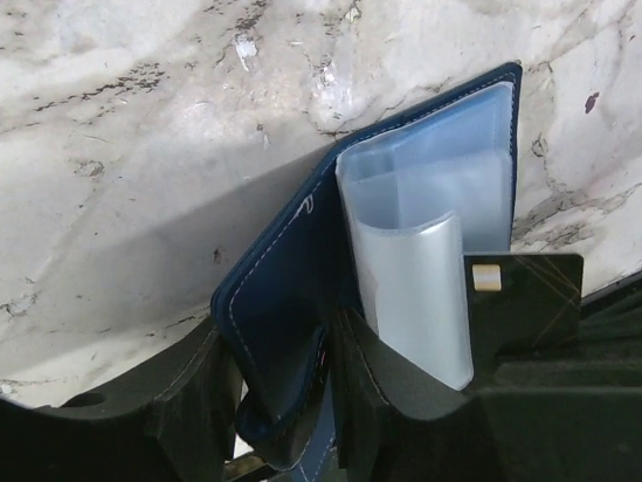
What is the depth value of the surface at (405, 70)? 0.155m.
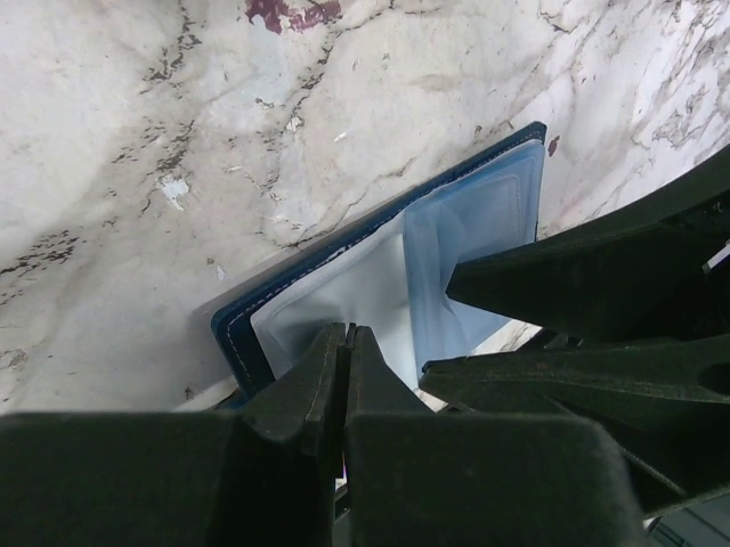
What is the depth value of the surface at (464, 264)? 0.178m.
